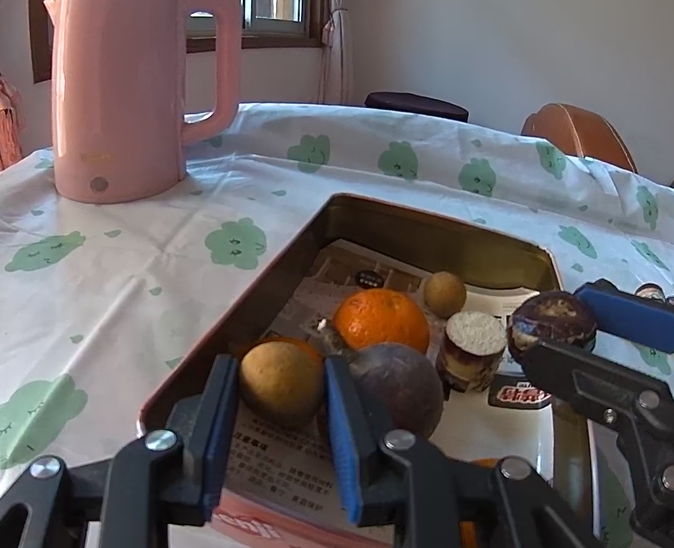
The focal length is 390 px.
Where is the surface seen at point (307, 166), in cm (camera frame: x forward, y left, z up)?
(38.4, 2.8, 10.9)

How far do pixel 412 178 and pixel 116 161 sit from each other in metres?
0.300

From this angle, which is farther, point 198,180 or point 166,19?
point 198,180

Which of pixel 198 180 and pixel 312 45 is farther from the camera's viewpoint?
pixel 312 45

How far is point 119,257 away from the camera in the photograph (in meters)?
0.238

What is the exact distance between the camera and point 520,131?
87.37 inches

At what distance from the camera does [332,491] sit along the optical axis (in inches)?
5.23

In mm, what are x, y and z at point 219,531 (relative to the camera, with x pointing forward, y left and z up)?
(109, 37, -90)

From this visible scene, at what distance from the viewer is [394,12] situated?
2090 millimetres

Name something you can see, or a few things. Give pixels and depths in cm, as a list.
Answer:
- tan fruit [281,383]: 10.6 cm

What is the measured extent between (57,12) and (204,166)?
0.754ft

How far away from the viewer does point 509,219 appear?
36.3 cm

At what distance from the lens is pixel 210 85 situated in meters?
1.359

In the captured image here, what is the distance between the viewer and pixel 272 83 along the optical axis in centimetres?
175.5

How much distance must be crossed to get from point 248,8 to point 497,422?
1922 mm

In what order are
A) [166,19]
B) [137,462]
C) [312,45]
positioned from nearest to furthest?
1. [137,462]
2. [166,19]
3. [312,45]

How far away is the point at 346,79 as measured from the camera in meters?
2.195

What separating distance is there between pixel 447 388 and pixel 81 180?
337 millimetres
